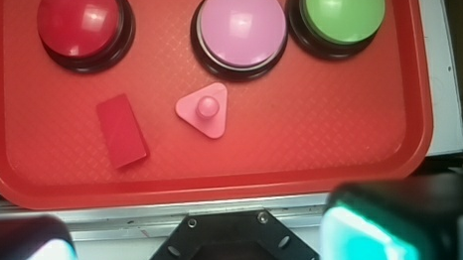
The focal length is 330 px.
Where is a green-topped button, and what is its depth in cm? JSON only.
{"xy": [342, 4], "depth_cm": 27.5}
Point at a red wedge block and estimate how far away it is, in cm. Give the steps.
Position in the image: (121, 132)
Opposite edges: (109, 99), (132, 163)
Size in pixels = √((132 − 109)² + (163 − 99)²) = 68 px
Actual size ≈ 6.0 cm
Depth = focal length × actual size / size in pixels = 330 × 6.0 / 68 = 29.1 cm
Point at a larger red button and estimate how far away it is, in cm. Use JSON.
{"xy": [79, 20], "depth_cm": 27.2}
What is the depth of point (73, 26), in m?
0.272
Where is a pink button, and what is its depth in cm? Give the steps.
Position in the image: (241, 26)
Opposite edges: (197, 25), (285, 25)
Size in pixels = 285 − 197 = 88 px
Actual size ≈ 7.5 cm
Depth = focal length × actual size / size in pixels = 330 × 7.5 / 88 = 28.1 cm
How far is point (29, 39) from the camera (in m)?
0.304
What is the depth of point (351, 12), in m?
0.275
